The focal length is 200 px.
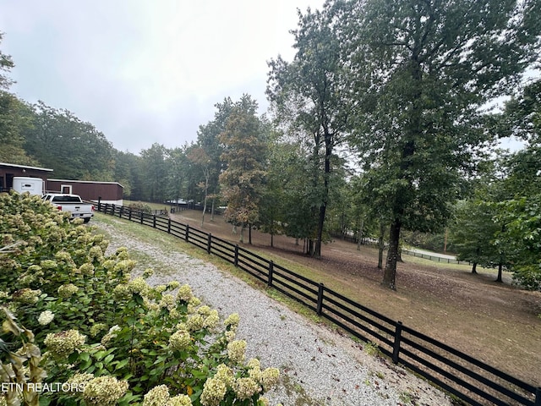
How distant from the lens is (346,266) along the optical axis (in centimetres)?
1414

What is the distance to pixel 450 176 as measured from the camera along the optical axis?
25.5ft

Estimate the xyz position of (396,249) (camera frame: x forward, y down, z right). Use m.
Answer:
(10.02, 2.31, 6.18)

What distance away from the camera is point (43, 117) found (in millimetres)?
29859

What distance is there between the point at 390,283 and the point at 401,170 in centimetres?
552

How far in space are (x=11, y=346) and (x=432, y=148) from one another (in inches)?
426

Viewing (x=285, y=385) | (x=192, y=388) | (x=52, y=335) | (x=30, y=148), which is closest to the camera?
(x=52, y=335)

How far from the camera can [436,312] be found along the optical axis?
8086 mm

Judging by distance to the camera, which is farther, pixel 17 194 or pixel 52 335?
pixel 17 194

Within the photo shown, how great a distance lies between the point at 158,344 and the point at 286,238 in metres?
24.6

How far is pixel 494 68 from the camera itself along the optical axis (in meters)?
8.02

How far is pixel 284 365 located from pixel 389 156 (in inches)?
361

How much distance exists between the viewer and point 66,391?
1.33 m

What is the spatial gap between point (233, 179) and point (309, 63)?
9.56m

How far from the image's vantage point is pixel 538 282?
433 inches

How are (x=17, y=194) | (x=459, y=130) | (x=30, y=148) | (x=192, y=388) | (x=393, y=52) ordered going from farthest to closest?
1. (x=30, y=148)
2. (x=393, y=52)
3. (x=459, y=130)
4. (x=17, y=194)
5. (x=192, y=388)

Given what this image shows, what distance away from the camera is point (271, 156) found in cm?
1594

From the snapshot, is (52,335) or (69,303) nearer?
(52,335)

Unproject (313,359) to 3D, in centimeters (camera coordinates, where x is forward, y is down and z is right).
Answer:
(409, 315, 86)

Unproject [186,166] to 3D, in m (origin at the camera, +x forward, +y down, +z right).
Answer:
(33.44, -6.04, -13.82)

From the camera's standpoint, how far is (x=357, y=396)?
3.48 m

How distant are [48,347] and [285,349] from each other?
12.9 ft

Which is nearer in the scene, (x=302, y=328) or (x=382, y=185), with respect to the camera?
(x=302, y=328)
